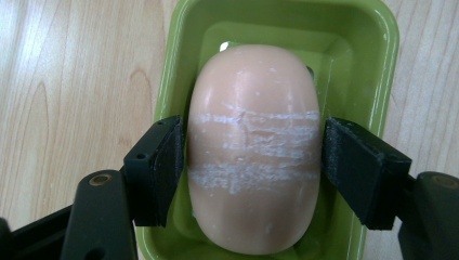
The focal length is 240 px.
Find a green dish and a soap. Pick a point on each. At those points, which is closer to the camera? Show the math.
Green dish: at (340, 33), depth ~ 10.5 cm
Soap: at (253, 130), depth ~ 7.9 cm
Comparison: 7.9 < 10.5
Answer: soap
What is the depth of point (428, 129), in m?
0.12
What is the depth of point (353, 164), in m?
0.07
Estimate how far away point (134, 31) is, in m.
0.14
